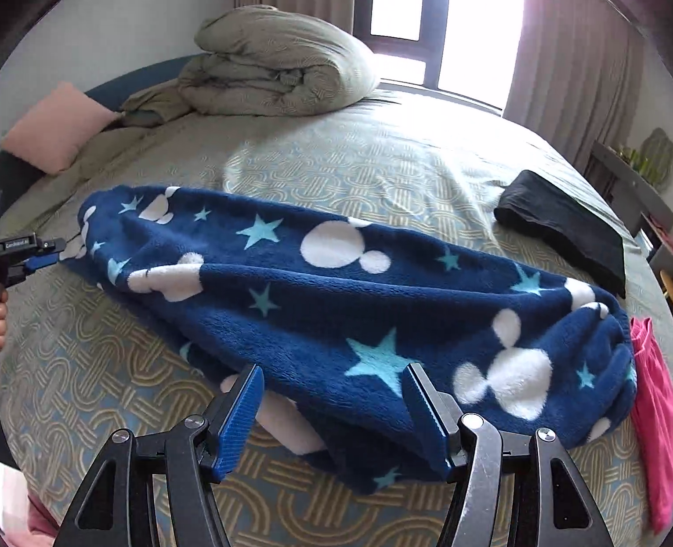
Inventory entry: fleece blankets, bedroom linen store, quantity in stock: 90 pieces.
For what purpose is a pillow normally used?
Supporting the head during rest.
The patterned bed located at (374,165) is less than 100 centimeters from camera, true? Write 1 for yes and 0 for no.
1
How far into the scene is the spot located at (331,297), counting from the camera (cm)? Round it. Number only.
20
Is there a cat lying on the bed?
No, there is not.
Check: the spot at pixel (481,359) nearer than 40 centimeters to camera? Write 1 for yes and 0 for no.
1
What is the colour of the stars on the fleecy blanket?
The stars on the blanket are light turquoise blue.
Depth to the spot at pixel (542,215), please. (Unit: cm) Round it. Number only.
33
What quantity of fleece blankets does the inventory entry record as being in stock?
The inventory entry records 90 pieces in stock.
